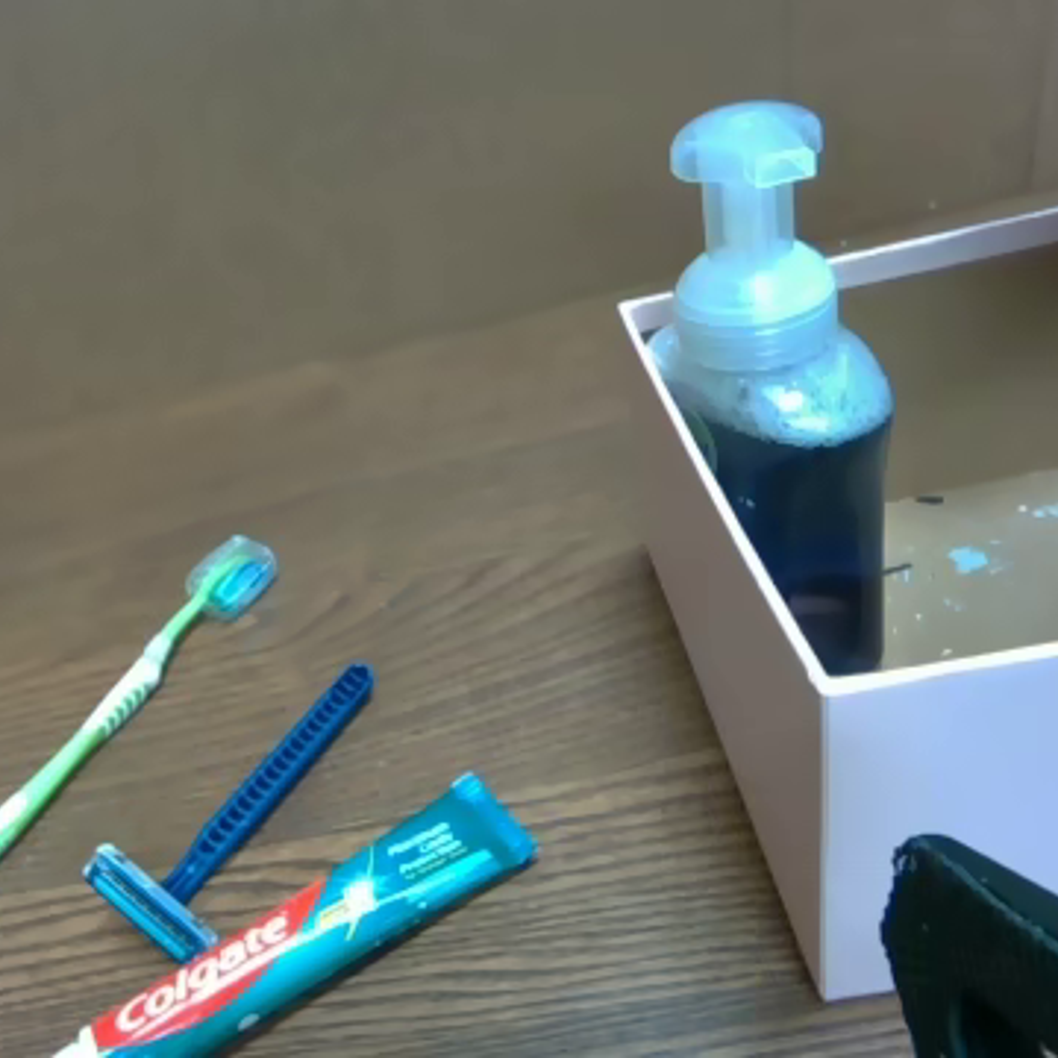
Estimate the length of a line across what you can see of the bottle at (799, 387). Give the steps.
Real span: about 5.1 cm
Opposite edges: (685, 418), (879, 367)
Span in pixels = sqrt((879 - 685)^2 + (418 - 367)^2) = 201 px
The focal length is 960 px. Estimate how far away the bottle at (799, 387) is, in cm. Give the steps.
Depth = focal length * real span / span in pixels = 960 * 5.1 / 201 = 24.4 cm
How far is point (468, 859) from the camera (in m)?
0.263
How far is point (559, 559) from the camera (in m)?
0.381
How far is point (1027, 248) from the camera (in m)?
0.309
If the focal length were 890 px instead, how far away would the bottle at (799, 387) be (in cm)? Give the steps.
Depth = focal length * real span / span in pixels = 890 * 5.1 / 201 = 22.6 cm
